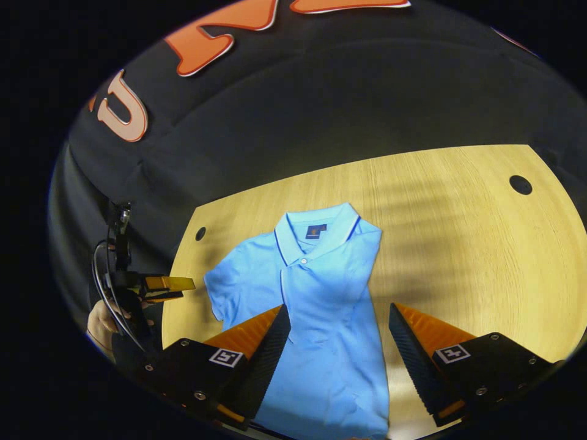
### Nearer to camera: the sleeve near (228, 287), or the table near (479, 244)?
Looks like the table.

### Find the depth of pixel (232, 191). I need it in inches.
23.0in.

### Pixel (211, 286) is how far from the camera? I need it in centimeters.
It's about 42.3cm away.

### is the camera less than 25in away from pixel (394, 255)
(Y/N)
Y.

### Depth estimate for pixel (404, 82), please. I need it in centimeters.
Roughly 19.5cm.

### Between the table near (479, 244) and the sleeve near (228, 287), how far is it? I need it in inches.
Close to 18.9in.

